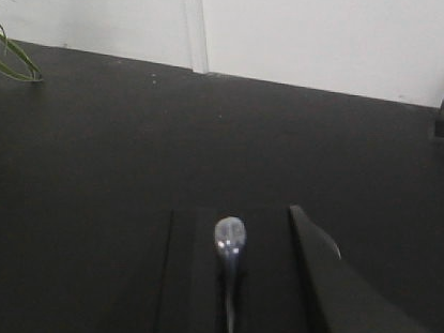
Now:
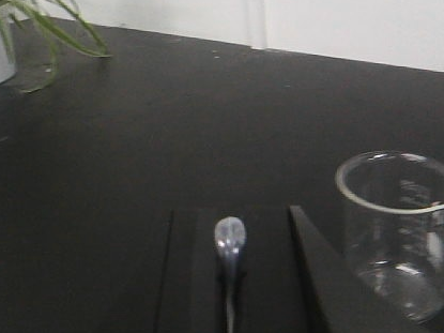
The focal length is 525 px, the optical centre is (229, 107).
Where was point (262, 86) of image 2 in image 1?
[196, 116]
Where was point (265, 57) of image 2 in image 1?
[206, 82]
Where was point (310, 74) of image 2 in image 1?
[248, 102]
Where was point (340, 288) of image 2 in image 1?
on the gripper
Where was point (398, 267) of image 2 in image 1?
out of view
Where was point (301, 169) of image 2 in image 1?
hidden
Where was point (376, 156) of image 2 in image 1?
hidden
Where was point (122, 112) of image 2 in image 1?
[39, 149]
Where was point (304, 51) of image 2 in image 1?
[245, 76]
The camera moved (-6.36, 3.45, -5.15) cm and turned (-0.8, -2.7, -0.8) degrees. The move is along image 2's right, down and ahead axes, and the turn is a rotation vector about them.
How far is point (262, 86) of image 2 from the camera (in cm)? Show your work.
Same point in image 1: (196, 116)
Lens distortion: small
Without the rotation = (196, 116) rotated by (0.8, 2.7, 0.8) degrees = (221, 108)
Disparity in x = 221 - 262 = -41 px
Pixels from centre = 221 - 229 = -8 px
Depth = (focal length · move right - pixels from centre · move ahead) / disparity = (525 · (-6.36) - (-8) · (-5.15)) / (-41) = (-3339 - 41.2) / (-41) = -3380.2 / (-41) = 82.4 cm
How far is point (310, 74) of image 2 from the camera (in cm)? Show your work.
Same point in image 1: (248, 102)
Lens distortion: small
Without the rotation = (248, 102) rotated by (0.8, 2.7, 0.8) degrees = (273, 95)
Disparity in x = 273 - 310 = -37 px
Pixels from centre = 273 - 229 = 44 px
Depth = (focal length · move right - pixels from centre · move ahead) / disparity = (525 · (-6.36) - 44 · (-5.15)) / (-37) = (-3339 - (-226.6)) / (-37) = -3112.4 / (-37) = 84.1 cm
